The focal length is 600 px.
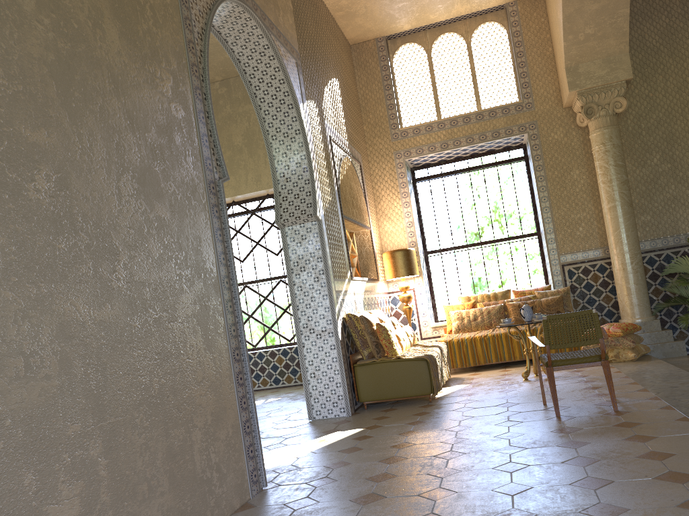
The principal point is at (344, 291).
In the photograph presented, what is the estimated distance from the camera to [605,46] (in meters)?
11.8

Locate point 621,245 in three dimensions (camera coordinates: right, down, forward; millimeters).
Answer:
(5584, -922, 12015)

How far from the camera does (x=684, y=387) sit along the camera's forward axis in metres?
7.65

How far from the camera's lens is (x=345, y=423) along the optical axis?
872 cm

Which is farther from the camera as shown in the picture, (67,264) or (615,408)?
(615,408)

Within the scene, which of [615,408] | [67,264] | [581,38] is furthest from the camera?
[581,38]

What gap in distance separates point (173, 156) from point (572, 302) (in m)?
10.3

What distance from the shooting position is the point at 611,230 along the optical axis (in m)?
12.1

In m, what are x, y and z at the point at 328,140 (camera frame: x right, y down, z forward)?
(-0.29, -2.73, 10.75)

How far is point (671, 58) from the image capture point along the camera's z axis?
41.3 ft

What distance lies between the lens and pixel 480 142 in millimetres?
13604

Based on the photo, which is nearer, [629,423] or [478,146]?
[629,423]

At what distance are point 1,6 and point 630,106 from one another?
12581 mm

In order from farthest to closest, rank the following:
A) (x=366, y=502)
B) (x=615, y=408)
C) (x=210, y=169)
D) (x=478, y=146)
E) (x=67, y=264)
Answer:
(x=478, y=146)
(x=615, y=408)
(x=210, y=169)
(x=366, y=502)
(x=67, y=264)

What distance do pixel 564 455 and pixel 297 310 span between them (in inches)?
197

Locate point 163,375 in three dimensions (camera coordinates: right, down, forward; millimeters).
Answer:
(-1377, 641, 4542)

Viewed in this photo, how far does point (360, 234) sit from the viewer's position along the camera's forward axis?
12866 mm

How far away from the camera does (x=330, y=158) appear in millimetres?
10628

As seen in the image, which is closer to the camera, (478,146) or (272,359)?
(478,146)

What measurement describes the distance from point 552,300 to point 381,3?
7.25 m

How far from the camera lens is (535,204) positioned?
559 inches

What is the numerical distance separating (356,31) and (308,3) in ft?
9.93

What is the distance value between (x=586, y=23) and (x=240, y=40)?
708cm
